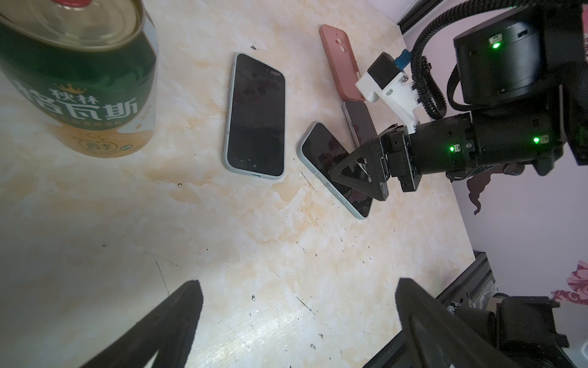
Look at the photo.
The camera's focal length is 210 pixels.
Q1. From the camera's point of view, which way should the gripper move to reach the small phone at (256, 114), right or left?
A1. Left

Q2. Suppose a depth-based mist overlay is applied to the picture. Which of the bare dark phone at (356, 110) or the small phone at (256, 114) would be hidden more by the mist?
A2. The bare dark phone

Q3. Suppose a pointer is wrongly resting on the bare dark phone at (356, 110) instead of the small phone at (256, 114). To fix it, should it slide right or left in the picture?
A3. Left

